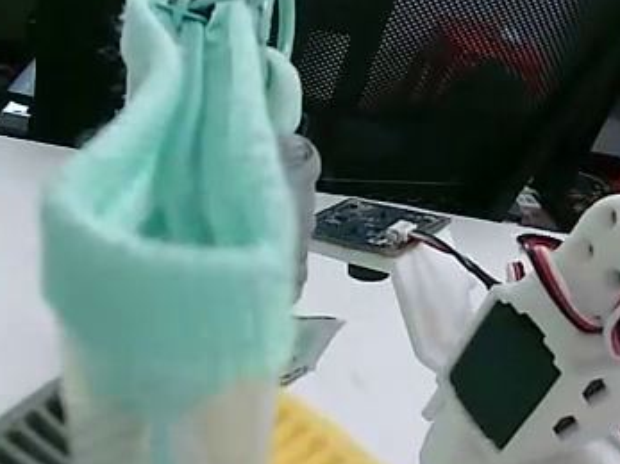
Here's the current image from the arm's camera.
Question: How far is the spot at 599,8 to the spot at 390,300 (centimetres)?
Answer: 32.8 cm.

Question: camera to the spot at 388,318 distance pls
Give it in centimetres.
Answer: 44.6 cm.

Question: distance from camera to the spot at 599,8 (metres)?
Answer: 0.643 m.

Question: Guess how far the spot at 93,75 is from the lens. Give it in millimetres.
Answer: 673 mm.

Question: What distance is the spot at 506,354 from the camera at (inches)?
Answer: 8.8 in.

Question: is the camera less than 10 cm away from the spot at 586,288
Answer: No.

